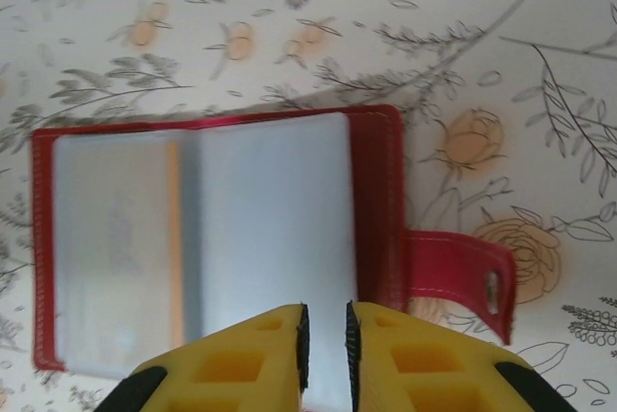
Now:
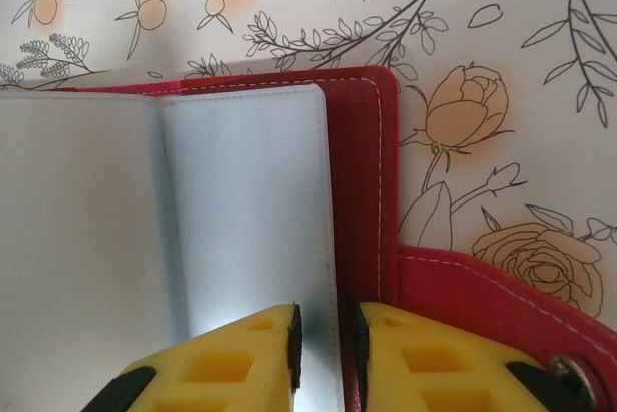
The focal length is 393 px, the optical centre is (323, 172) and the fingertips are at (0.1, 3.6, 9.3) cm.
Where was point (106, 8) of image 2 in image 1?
[198, 39]
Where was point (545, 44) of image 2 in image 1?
[527, 101]
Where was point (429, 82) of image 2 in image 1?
[449, 118]
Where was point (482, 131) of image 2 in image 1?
[484, 154]
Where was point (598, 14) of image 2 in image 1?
[561, 86]
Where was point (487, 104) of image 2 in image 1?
[488, 136]
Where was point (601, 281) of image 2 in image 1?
[559, 260]
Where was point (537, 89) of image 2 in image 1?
[521, 129]
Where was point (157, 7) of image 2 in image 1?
[243, 43]
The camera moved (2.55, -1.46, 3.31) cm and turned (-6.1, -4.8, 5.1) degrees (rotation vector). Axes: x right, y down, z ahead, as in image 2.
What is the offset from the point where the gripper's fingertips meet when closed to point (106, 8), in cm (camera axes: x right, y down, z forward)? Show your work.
Same point in image 1: (198, 39)
Lens distortion: small
Without the rotation = (198, 39) rotated by (6.1, 4.8, -5.1) degrees = (216, 5)
Disparity in x = 216 - 106 = 110 px
Pixels from centre = 216 - 323 = -107 px
Depth = (focal length * move right - pixels from centre * move ahead) / disparity = (393 * 2.55 - (-107) * 3.31) / 110 = (1002.15 - (-354.17)) / 110 = 1356.32 / 110 = 12.3 cm
Right of the camera = (x - centre x) * depth / focal length = (106 - 323) * 12.3 / 393 = -6.8 cm
Down from the camera = (y - centre y) * depth / focal length = (8 - 172) * 12.3 / 393 = -5.1 cm
Offset = (right, down, depth) - fingertips = (-6.8, -5.1, 12.3) - (0.1, 3.6, 9.3) = (-6.9, -8.7, 3.0) cm
Between the fingers? no
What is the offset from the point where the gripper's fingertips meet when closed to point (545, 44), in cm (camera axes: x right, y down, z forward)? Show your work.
Same point in image 1: (527, 101)
Lens distortion: small
Without the rotation = (527, 101) rotated by (6.1, 4.8, -5.1) degrees = (568, 31)
Disparity in x = 568 - 545 = 23 px
Pixels from centre = 568 - 323 = 245 px
Depth = (focal length * move right - pixels from centre * move ahead) / disparity = (393 * 2.55 - 245 * 3.31) / 23 = (1002.15 - 810.95) / 23 = 191.2 / 23 = 8.3 cm
Right of the camera = (x - centre x) * depth / focal length = (545 - 323) * 8.3 / 393 = 4.7 cm
Down from the camera = (y - centre y) * depth / focal length = (44 - 172) * 8.3 / 393 = -2.7 cm
Offset = (right, down, depth) - fingertips = (4.7, -2.7, 8.3) - (0.1, 3.6, 9.3) = (4.6, -6.3, -1.0) cm
Between the fingers? no
